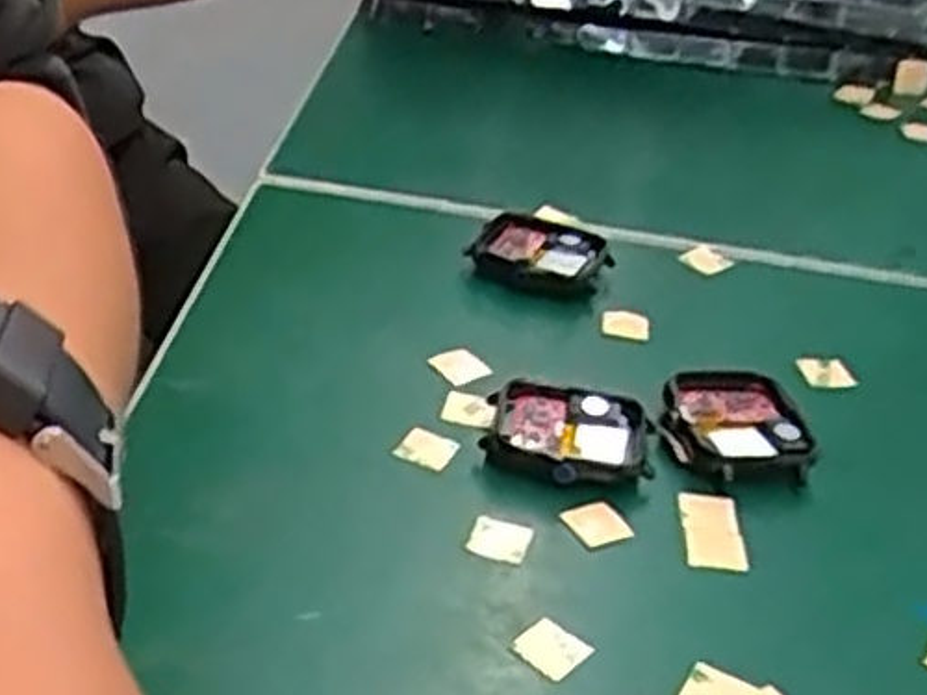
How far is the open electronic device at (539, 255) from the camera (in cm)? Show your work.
Edges: (474, 238), (602, 272)
True span ~ 4.8 cm
Span in the image = sqrt((602 - 474)**2 + (272 - 238)**2) = 132 px
Focal length ~ 1220 px
Depth = focal length * true span / span in the image = 1220 * 4.8 / 132 = 44.4 cm
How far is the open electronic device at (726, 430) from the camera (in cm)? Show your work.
Edges: (657, 431), (811, 431)
True span ~ 4.6 cm
Span in the image = 811 - 657 = 154 px
Depth = focal length * true span / span in the image = 1220 * 4.6 / 154 = 36.4 cm
